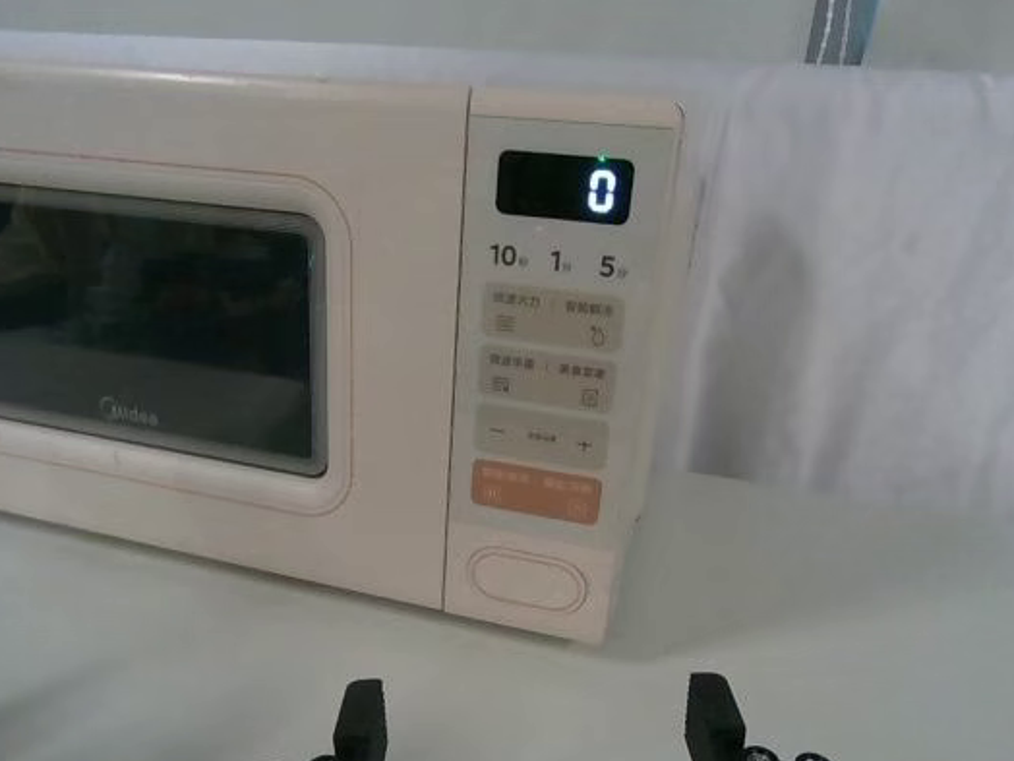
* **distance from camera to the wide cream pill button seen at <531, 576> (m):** 0.358
